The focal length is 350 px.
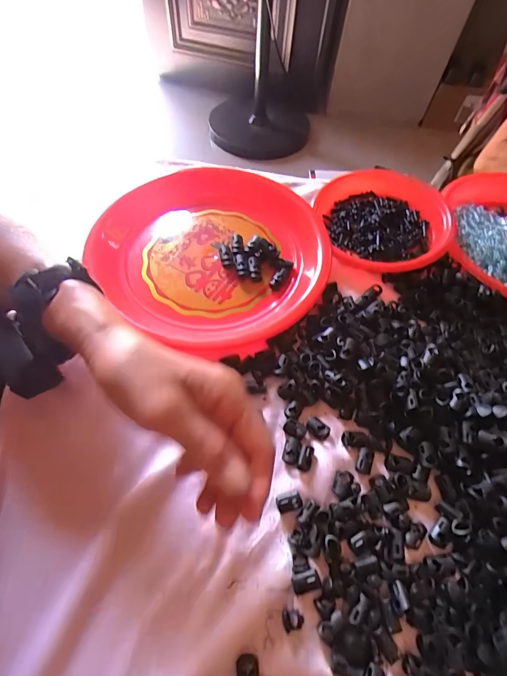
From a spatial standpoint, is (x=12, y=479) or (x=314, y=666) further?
(x=12, y=479)

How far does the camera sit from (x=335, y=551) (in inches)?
9.78

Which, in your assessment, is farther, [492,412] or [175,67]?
[175,67]

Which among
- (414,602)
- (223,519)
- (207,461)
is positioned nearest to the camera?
(207,461)

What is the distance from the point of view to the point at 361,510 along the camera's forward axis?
264mm

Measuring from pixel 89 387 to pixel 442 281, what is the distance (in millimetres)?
371

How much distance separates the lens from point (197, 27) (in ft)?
4.16

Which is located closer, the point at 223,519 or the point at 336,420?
the point at 223,519

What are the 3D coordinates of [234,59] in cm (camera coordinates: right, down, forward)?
(-7.4, -109.5, 137.2)

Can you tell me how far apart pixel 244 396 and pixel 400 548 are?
17.0 centimetres

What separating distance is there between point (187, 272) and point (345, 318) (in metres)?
0.18

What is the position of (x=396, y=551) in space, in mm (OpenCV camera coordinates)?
(105, 156, 254)

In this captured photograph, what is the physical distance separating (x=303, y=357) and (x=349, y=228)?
0.630 feet

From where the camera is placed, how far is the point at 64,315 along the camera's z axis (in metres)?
0.23

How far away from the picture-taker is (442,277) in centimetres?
37.1

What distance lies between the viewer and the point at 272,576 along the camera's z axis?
25.3 cm

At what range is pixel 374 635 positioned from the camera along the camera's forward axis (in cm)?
22.9

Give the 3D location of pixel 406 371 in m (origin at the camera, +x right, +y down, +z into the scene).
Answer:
(0.139, 0.031, 0.315)

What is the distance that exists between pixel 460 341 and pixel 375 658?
27.2cm

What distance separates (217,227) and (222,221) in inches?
0.50

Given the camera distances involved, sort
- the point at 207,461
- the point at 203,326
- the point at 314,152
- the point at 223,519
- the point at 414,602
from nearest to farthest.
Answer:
the point at 207,461 → the point at 223,519 → the point at 414,602 → the point at 203,326 → the point at 314,152

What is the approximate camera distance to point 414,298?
364 mm

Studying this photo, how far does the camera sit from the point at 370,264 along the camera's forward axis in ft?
1.24
